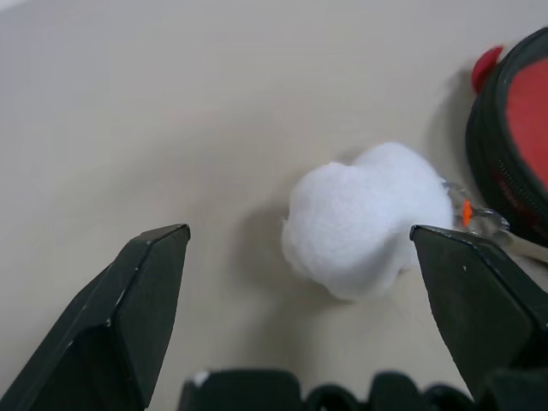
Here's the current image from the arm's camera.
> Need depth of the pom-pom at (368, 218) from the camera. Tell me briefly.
Depth: 10.9 centimetres.
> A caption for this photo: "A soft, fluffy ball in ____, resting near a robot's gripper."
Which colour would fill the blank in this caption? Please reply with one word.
White
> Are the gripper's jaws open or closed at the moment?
Open
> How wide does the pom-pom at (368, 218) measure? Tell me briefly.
Maybe 6.4 centimetres.
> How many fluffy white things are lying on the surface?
Just one
